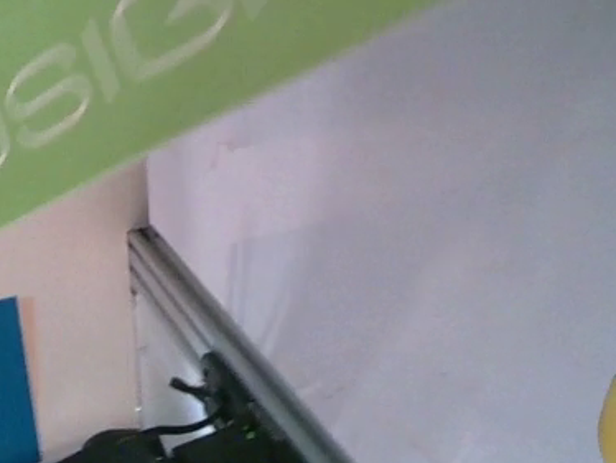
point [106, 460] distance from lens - 43.3 centimetres
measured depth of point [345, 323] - 36.6 centimetres
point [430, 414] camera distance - 31.8 centimetres
